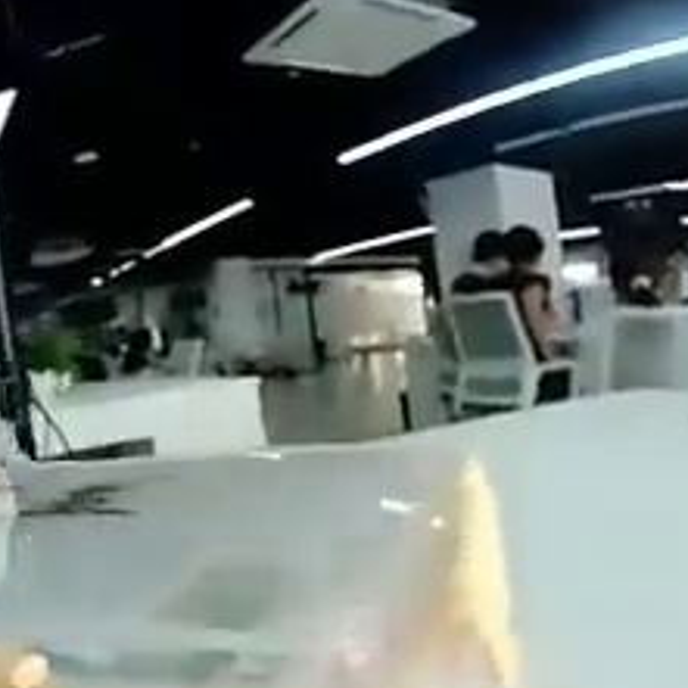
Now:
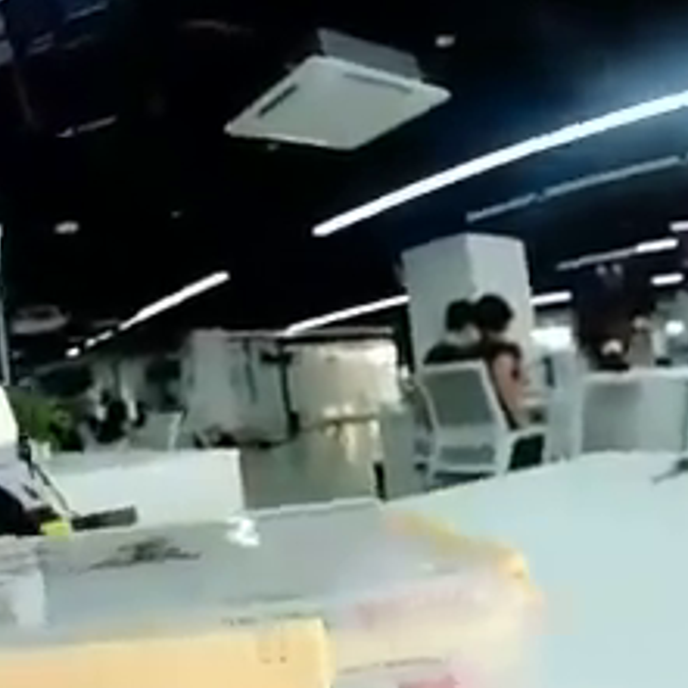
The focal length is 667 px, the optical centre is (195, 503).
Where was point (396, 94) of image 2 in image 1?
[419, 22]
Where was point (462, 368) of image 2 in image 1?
[489, 299]
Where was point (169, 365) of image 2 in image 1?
[194, 294]
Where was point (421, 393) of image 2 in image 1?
[448, 324]
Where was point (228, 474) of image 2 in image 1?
[248, 404]
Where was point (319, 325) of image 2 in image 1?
[344, 253]
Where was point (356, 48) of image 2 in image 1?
out of view
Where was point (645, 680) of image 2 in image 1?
[672, 658]
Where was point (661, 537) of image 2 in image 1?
out of view
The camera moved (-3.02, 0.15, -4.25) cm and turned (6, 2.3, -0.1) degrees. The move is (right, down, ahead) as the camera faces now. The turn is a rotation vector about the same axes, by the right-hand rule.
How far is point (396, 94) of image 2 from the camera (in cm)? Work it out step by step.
Same point in image 1: (419, 22)
Lens distortion: too large to triangulate
Estimated depth: about 299.3 cm
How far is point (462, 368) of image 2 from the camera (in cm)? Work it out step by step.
Same point in image 1: (489, 299)
Lens distortion: too large to triangulate
Estimated depth: about 269.8 cm
